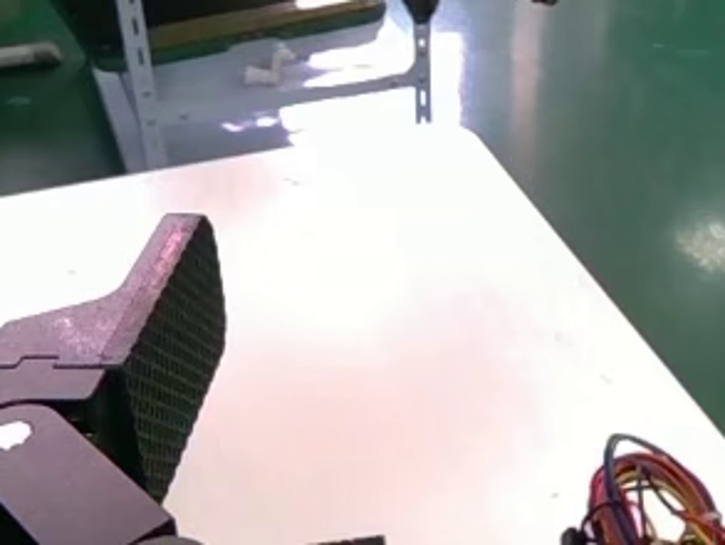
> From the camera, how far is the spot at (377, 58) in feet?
6.1 ft
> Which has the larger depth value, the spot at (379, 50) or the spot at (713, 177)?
the spot at (713, 177)
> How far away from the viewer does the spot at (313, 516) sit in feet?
2.5 ft
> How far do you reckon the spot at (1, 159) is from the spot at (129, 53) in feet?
2.6 ft
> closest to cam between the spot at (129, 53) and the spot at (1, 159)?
the spot at (129, 53)
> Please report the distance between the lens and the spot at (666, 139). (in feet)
7.8 ft
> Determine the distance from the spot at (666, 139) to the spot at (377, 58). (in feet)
2.8 ft
